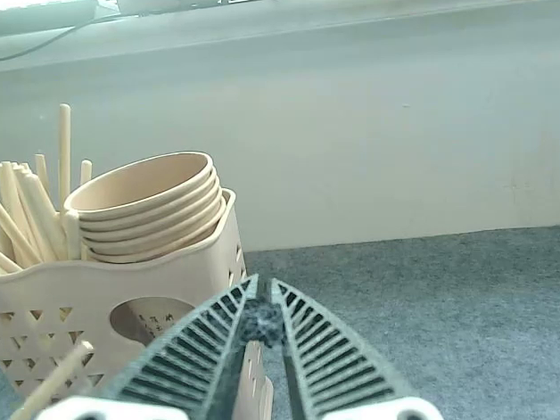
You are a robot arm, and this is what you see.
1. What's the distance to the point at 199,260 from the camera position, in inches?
The point at 199,260 sits about 7.5 inches away.
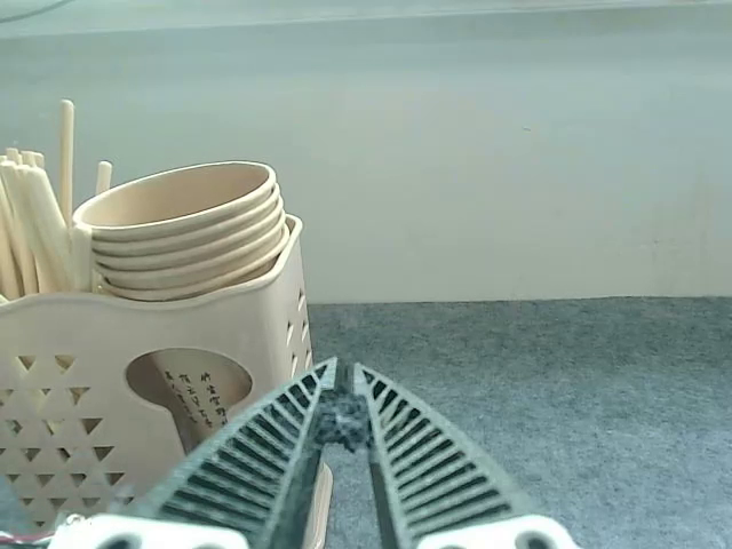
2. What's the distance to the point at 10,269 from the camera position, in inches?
The point at 10,269 sits about 8.5 inches away.
